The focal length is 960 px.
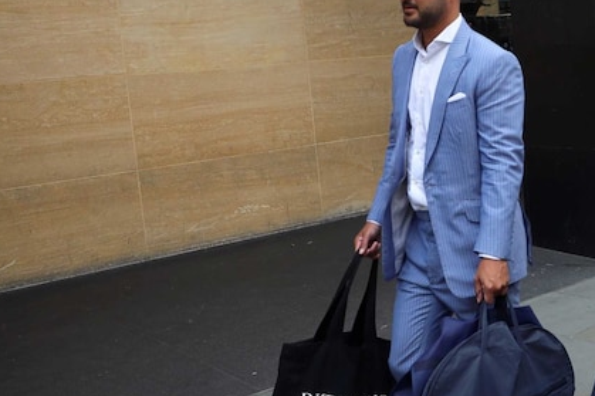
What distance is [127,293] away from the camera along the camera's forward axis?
7.45 meters

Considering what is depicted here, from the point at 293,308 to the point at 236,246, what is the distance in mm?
2356

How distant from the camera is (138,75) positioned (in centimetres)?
845

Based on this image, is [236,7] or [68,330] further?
[236,7]

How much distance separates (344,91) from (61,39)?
2.97 m

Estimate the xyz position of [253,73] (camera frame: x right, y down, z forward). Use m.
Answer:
(-0.41, -1.18, 9.15)

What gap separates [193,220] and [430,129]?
5795mm

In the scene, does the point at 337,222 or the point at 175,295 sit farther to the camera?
the point at 337,222

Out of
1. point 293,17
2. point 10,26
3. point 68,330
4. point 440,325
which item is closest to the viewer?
point 440,325

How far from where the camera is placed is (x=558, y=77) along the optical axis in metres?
7.21

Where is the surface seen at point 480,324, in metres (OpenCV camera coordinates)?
(0.55, 0.38, 2.87)

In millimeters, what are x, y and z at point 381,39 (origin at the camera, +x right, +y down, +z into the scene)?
(879, -1666, 10039)

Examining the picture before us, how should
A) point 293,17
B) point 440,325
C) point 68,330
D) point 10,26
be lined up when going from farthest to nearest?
1. point 293,17
2. point 10,26
3. point 68,330
4. point 440,325

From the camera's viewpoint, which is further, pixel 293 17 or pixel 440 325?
pixel 293 17

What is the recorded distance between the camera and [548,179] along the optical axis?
24.4ft

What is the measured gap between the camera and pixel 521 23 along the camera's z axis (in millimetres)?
7437

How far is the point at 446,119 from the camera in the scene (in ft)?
10.5

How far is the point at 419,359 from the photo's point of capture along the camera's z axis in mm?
3060

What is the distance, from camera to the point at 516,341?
113 inches

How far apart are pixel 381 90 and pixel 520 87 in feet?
22.5

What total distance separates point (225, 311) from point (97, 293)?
131 centimetres

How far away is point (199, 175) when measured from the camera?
884 cm

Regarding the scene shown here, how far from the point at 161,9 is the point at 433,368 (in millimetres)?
6226
